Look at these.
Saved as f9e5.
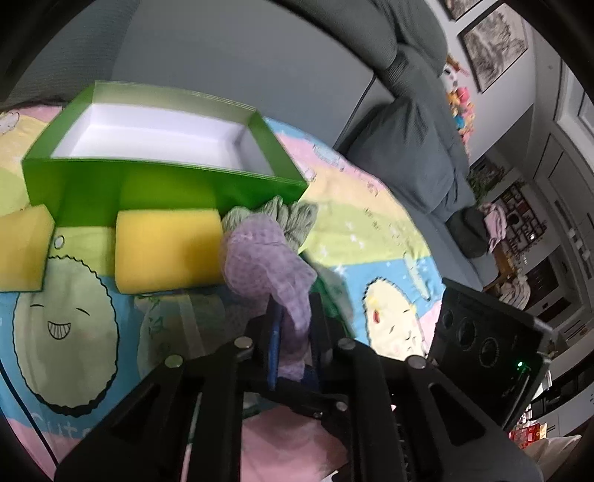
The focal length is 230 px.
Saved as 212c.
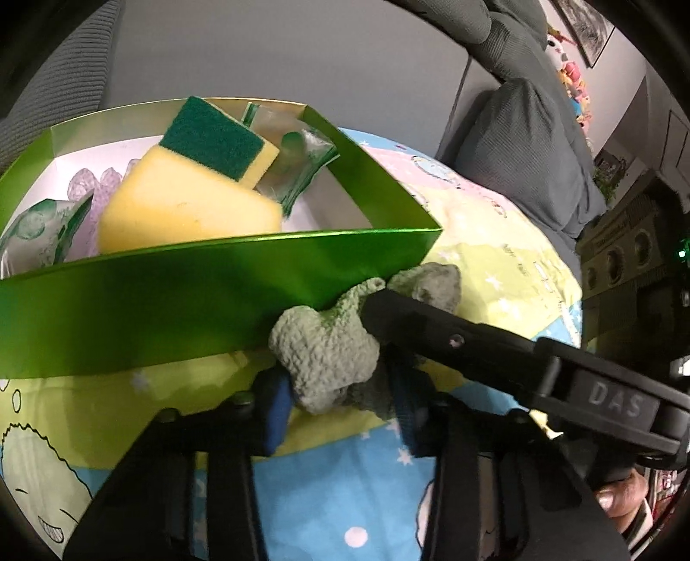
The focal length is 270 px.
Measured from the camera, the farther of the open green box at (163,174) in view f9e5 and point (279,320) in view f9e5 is the open green box at (163,174) in view f9e5.
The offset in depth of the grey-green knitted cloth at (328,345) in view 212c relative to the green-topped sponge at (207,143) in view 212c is -0.03 metres.
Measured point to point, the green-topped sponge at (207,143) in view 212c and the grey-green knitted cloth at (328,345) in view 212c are 0.13 metres apart.
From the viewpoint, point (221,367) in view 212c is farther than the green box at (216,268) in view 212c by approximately 0.04 metres.
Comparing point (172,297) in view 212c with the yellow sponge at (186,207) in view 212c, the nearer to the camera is point (172,297) in view 212c.
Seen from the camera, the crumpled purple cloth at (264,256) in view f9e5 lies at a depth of 0.12 metres.
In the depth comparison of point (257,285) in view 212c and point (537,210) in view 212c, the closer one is point (257,285) in view 212c.
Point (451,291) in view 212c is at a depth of 0.11 metres.
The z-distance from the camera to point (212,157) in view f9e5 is 0.28 metres.
